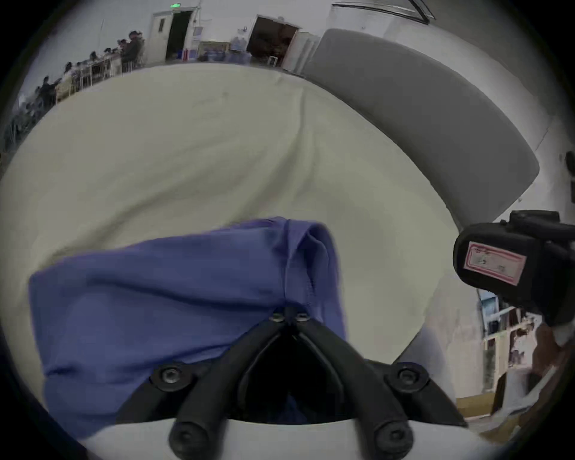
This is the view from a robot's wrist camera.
| more distant: the point at 417,145 or the point at 256,197 | The point at 417,145 |
| range to the point at 413,241 | 0.252 m |
| the point at 382,216 distance to camera | 0.249 m |
